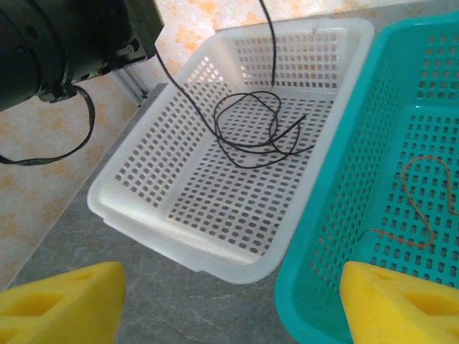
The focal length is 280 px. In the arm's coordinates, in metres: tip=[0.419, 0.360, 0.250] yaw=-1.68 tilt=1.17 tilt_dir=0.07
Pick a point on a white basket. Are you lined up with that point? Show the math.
White basket: at (168, 190)
Spot straight below the gripper: (304, 332)
Offset right in the picture ≈ -0.187 m
Offset up in the picture ≈ 0.212 m
Picture right, in the arm's axes = (cos(yaw), sin(yaw)) = (cos(-1.68), sin(-1.68)) = (-0.109, -0.994)
Picture up, in the arm's axes = (-sin(yaw), cos(yaw)) = (0.994, -0.109)
Move = offset right · picture right + offset up · picture up = -0.187 · (-0.109, -0.994) + 0.212 · (0.994, -0.109) = (0.231, 0.163) m
Goal = tip + move = (0.419, 0.360) + (0.231, 0.163) = (0.650, 0.523) m
Length of the move = √(0.231² + 0.163²) = 0.283 m
Lined up (within 0.02 m)? 0.283 ≥ 0.02, so no
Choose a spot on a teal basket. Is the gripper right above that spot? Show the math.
Teal basket: at (400, 117)
Spot straight below the gripper: (304, 332)
Offset right in the picture ≈ 0.146 m
Offset up in the picture ≈ 0.246 m
Picture right, in the arm's axes = (cos(yaw), sin(yaw)) = (cos(-1.68), sin(-1.68)) = (-0.109, -0.994)
Picture up, in the arm's axes = (-sin(yaw), cos(yaw)) = (0.994, -0.109)
Move = offset right · picture right + offset up · picture up = 0.146 · (-0.109, -0.994) + 0.246 · (0.994, -0.109) = (0.229, -0.172) m
Goal = tip + move = (0.419, 0.360) + (0.229, -0.172) = (0.648, 0.188) m
Length of the move = √(0.229² + (-0.172)²) = 0.286 m
Lined up (within 0.02 m)? 0.286 ≥ 0.02, so no
